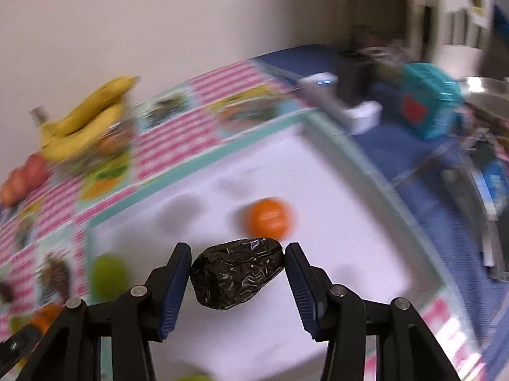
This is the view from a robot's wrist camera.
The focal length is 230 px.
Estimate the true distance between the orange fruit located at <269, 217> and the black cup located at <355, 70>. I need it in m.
0.186

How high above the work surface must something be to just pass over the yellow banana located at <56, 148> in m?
0.092

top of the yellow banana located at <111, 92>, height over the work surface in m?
0.092

